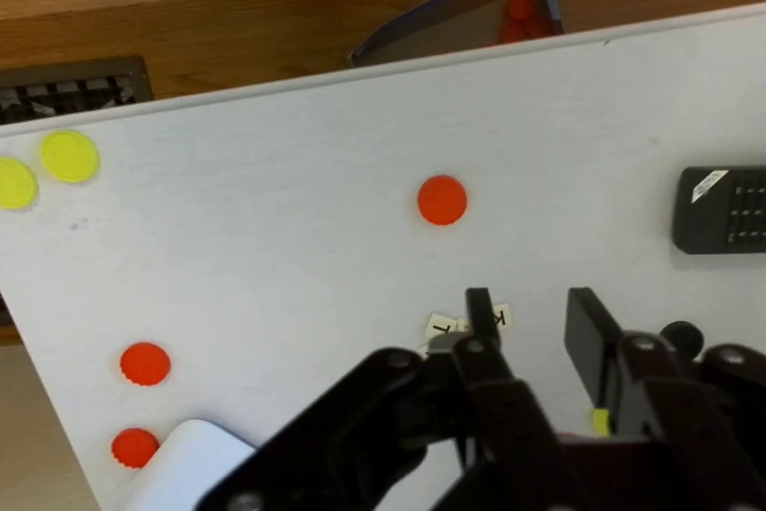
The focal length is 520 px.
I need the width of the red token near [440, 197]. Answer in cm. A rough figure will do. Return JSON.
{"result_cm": 3}
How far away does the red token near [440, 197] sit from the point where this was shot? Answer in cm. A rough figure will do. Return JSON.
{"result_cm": 34}
